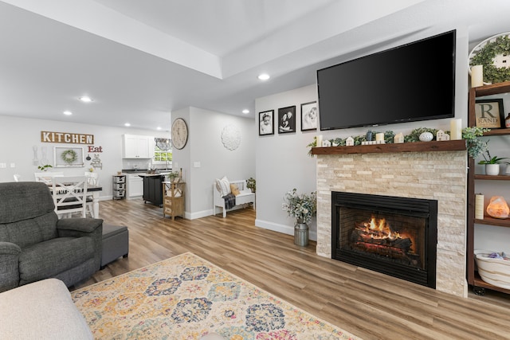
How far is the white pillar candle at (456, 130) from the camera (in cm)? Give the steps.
Endpoints: (456, 118), (456, 140)
Physical size ~ 19.1 cm
Size in the image = 140 - 118 = 22 px
Focal length ~ 230 px
Distance = focal length * physical size / size in the image = 230 * 19.1 / 22 = 199.7 cm
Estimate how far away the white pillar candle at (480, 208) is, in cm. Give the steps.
Endpoints: (479, 193), (479, 219)
Physical size ~ 24.1 cm
Size in the image = 219 - 193 = 26 px
Distance = focal length * physical size / size in the image = 230 * 24.1 / 26 = 213.2 cm
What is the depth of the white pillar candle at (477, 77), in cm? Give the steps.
Endpoints: (476, 65), (477, 87)
Physical size ~ 20.1 cm
Size in the image = sqrt((477 - 476)**2 + (87 - 65)**2) = 22 px
Distance = focal length * physical size / size in the image = 230 * 20.1 / 22 = 210.1 cm
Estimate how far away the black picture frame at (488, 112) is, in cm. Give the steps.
Endpoints: (489, 99), (489, 129)
Physical size ~ 29.2 cm
Size in the image = 129 - 99 = 30 px
Distance = focal length * physical size / size in the image = 230 * 29.2 / 30 = 223.9 cm
